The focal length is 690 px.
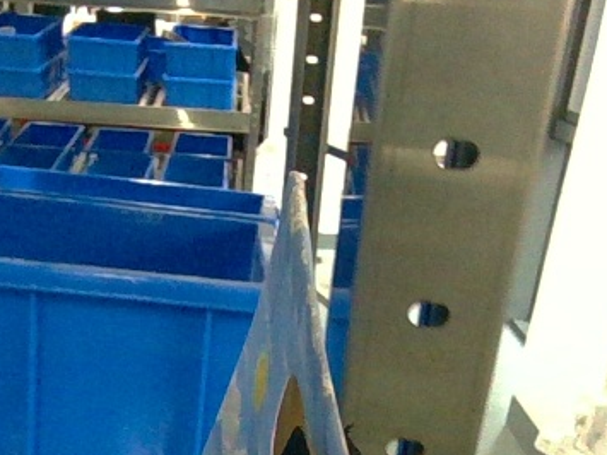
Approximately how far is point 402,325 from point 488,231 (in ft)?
0.129

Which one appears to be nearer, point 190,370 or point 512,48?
point 512,48

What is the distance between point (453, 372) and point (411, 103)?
87mm

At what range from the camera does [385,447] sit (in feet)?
0.753

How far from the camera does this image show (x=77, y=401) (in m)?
0.375

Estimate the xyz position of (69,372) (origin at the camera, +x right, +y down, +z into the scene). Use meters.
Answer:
(-0.131, 0.081, 0.372)

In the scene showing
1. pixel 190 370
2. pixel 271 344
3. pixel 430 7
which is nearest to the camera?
pixel 271 344

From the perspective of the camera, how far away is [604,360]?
5.276 ft

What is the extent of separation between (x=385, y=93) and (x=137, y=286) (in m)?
0.213

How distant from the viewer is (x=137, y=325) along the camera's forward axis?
0.372m

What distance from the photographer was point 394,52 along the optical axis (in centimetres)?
19.9

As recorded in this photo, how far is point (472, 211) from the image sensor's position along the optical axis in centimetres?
21.3

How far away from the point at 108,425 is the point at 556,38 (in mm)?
303

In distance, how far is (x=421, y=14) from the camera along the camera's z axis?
0.641 feet

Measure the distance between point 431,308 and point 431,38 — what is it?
0.083 metres

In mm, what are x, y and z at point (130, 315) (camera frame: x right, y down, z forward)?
(-95, 49, 371)

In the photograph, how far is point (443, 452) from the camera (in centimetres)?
23.1

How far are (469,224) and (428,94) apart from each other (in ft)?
0.136

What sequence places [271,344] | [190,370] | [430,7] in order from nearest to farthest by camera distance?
[271,344] → [430,7] → [190,370]

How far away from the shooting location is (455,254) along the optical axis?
0.712 ft

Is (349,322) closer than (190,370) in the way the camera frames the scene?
Yes

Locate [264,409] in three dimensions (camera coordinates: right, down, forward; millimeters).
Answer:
(-8, 38, 138)
